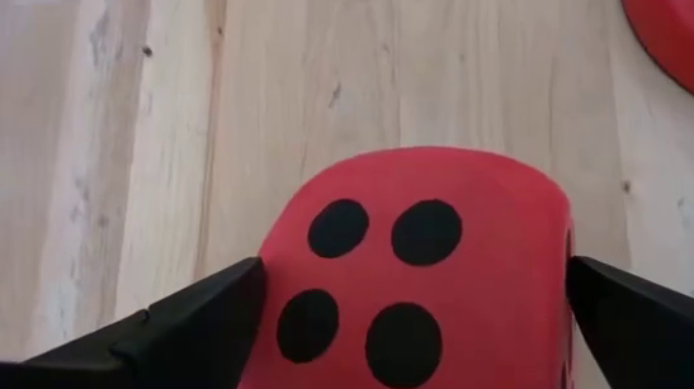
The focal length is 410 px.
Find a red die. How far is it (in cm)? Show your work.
Location: (414, 337)
Edge pixels: (268, 288), (562, 288)
Span in pixels = 562 − 268 = 294 px
Physical span ≈ 6.8 cm
Depth = focal length × physical span ÷ span in pixels = 410 × 6.8 ÷ 294 = 9.5 cm
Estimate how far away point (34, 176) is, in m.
0.167
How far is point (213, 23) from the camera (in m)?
0.163
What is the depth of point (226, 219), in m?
0.158
